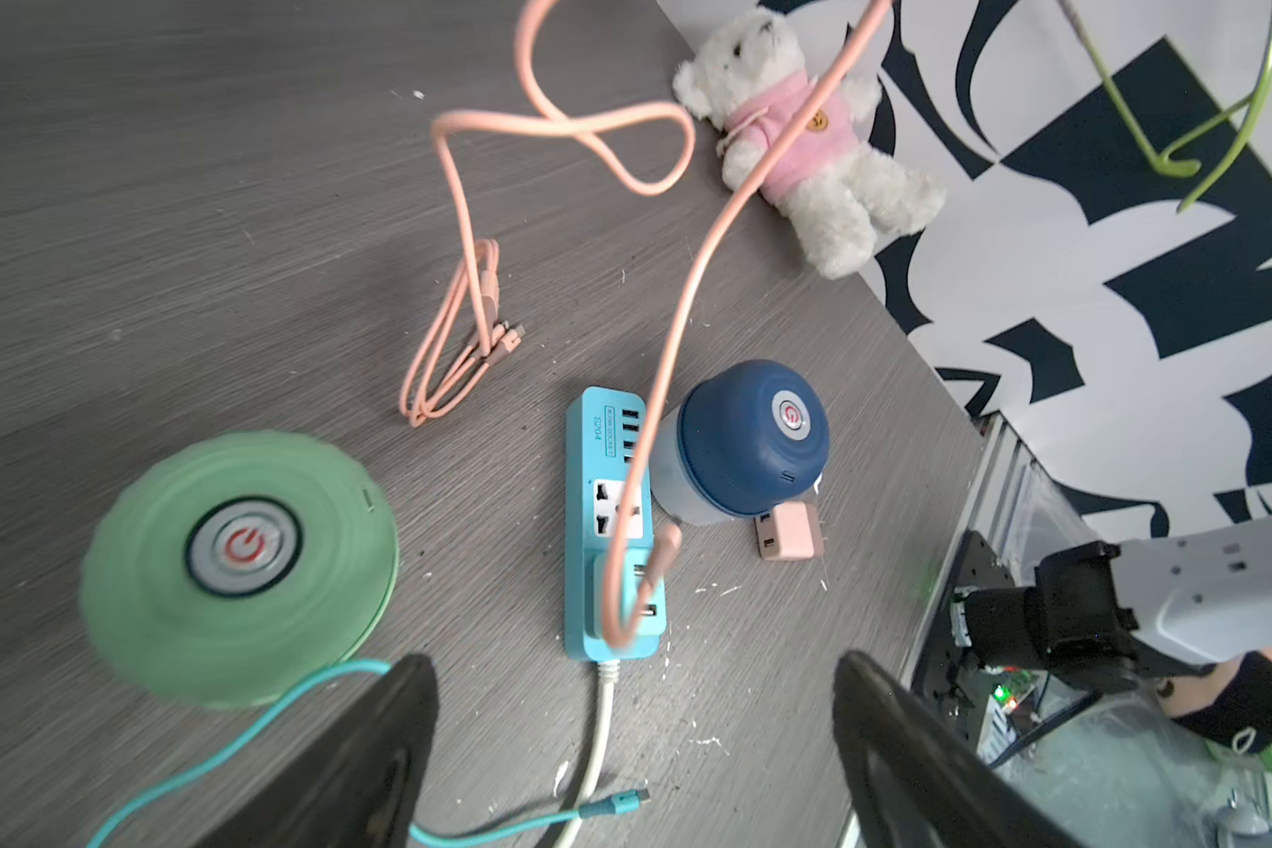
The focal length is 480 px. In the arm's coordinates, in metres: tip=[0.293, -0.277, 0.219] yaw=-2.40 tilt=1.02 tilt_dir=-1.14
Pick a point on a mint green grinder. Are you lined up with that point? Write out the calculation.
Mint green grinder: pixel (239, 569)
Spot straight below the gripper: (461, 676)
Error right in the image ≈ -0.086 m
Error up in the image ≈ 0.027 m
Image right, in the arm's axes = (cos(yaw), sin(yaw)) = (cos(-2.40), sin(-2.40)) = (-0.737, -0.675)
Image up, in the arm's axes = (-sin(yaw), cos(yaw)) = (0.675, -0.737)
Move = error right · image right + error up · image up = -0.086 · (-0.737, -0.675) + 0.027 · (0.675, -0.737) = (0.082, 0.038) m
Target = tip + move = (0.293, -0.277) + (0.082, 0.038) = (0.375, -0.239) m
Length of the move = √(0.082² + 0.038²) = 0.090 m
Lined up (within 0.02 m)? 0.090 ≥ 0.02, so no
